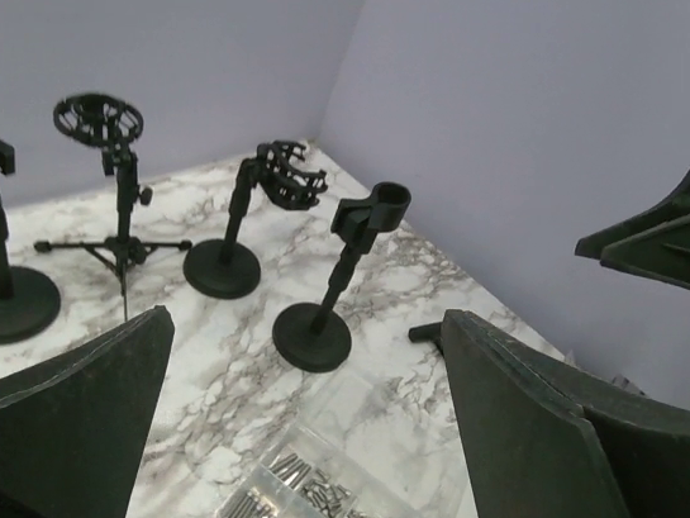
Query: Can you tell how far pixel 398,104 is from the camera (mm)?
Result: 944 mm.
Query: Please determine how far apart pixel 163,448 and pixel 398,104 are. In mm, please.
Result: 718 mm.
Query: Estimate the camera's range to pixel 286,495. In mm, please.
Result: 509 mm.
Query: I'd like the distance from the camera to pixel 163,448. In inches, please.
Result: 19.9 in.
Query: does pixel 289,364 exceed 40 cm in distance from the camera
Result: Yes.
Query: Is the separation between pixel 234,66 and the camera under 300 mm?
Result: No.
